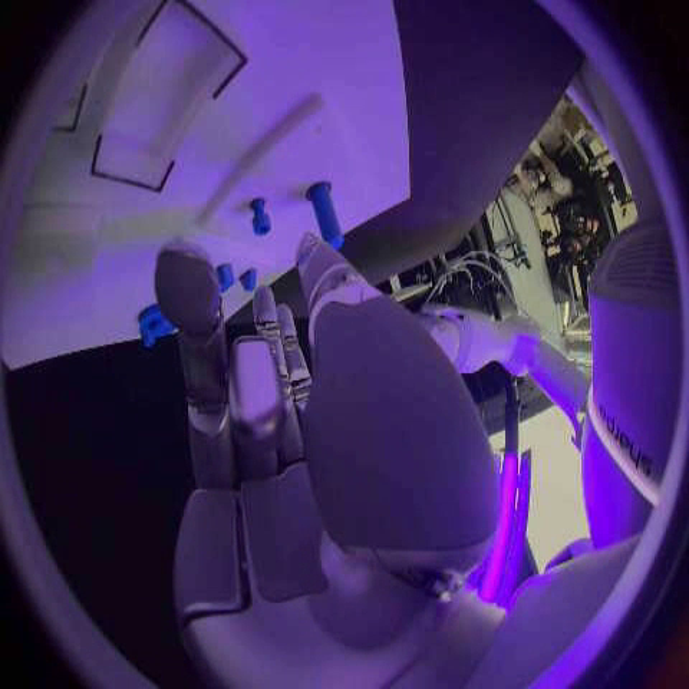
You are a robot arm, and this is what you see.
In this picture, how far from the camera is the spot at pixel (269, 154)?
3.6 inches

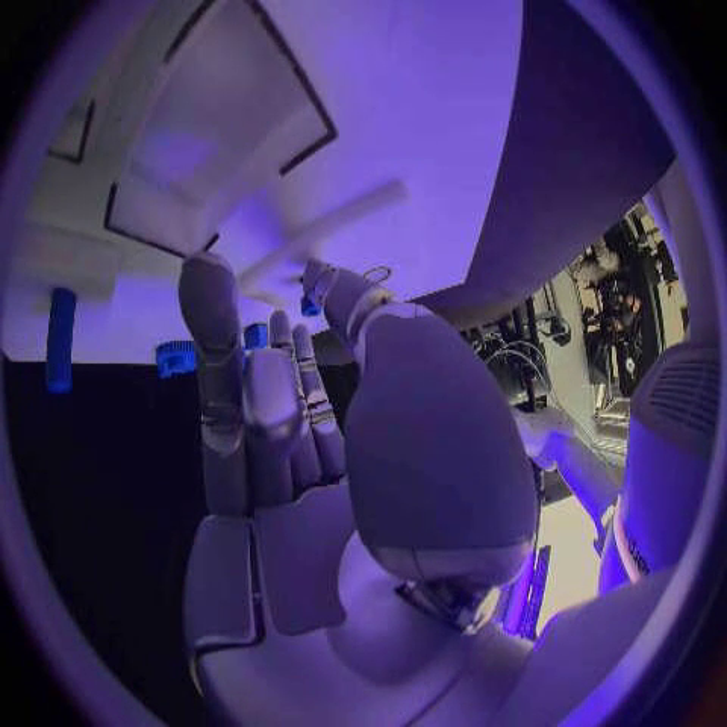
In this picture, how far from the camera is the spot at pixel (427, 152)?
2.6 inches

